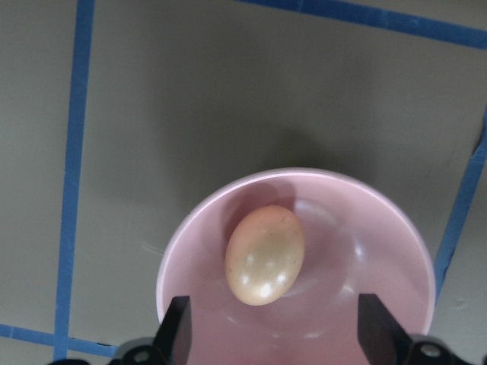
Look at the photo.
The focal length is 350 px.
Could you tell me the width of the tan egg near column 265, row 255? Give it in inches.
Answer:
1.7 inches
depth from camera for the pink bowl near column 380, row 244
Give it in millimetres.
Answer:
189 millimetres
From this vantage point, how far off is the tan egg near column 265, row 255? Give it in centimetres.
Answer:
18.9 centimetres
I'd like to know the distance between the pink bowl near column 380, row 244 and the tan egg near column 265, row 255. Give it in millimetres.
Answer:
62 millimetres
